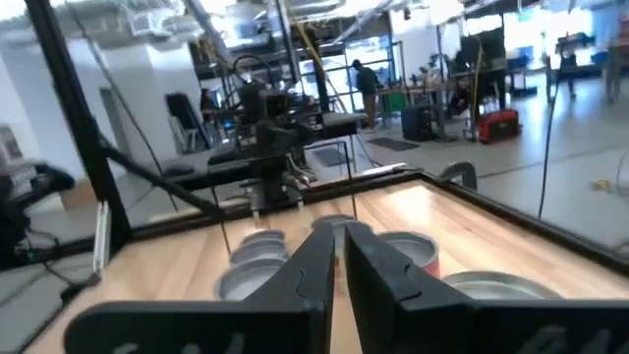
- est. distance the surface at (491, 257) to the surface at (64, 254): 86.6 cm.
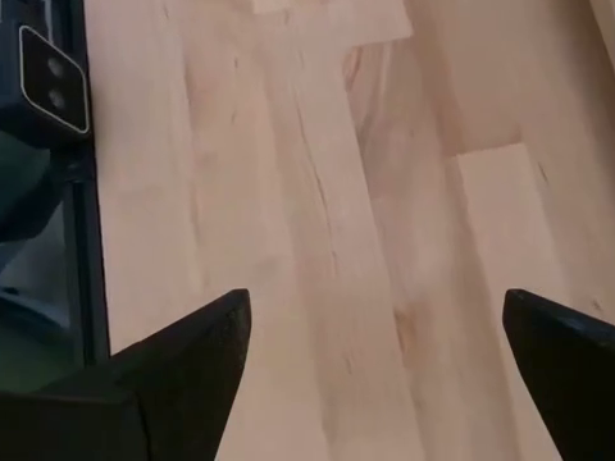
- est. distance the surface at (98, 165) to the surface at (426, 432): 23.0 cm.
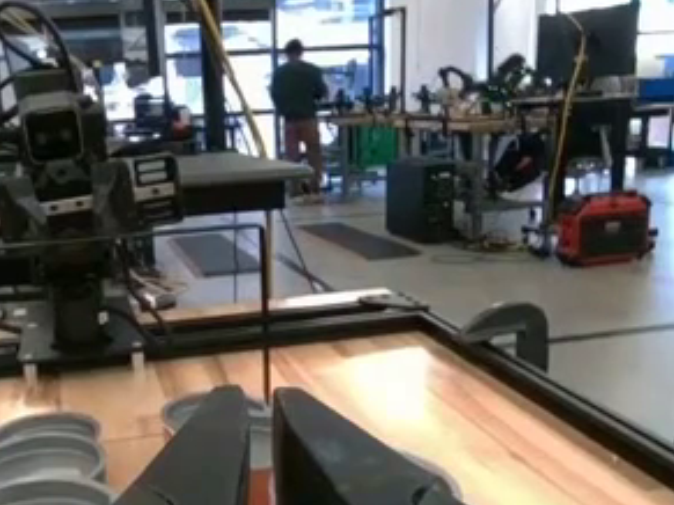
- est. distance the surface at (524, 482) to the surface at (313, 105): 482.0 cm.
